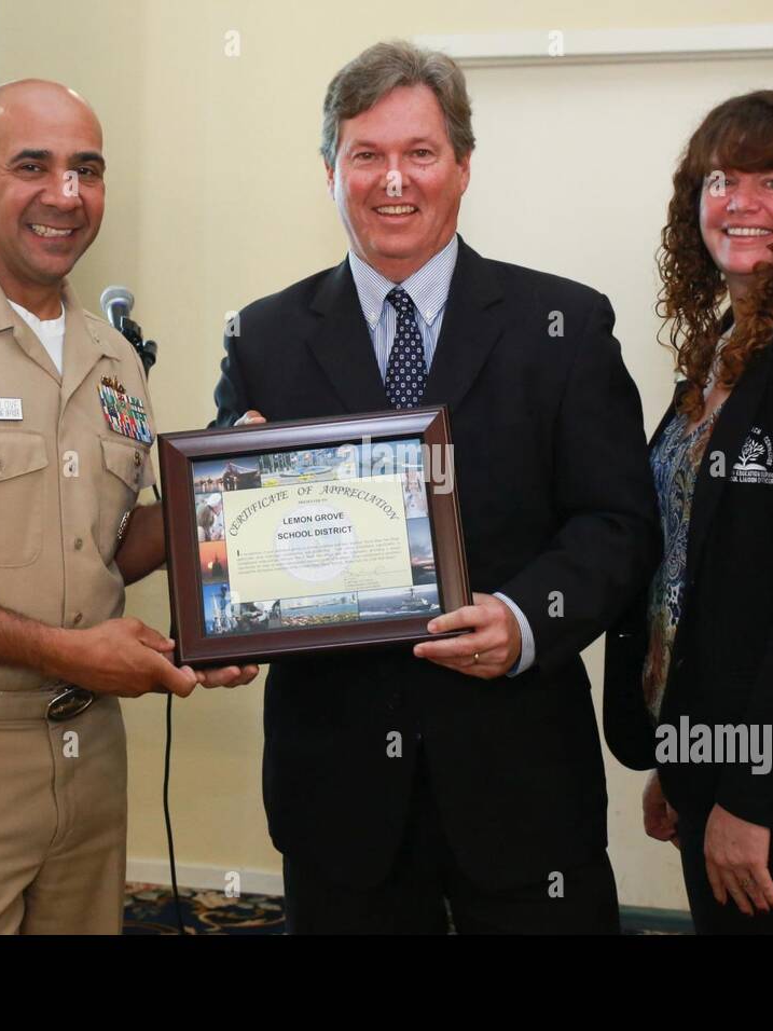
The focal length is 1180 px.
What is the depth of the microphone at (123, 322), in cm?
250.4
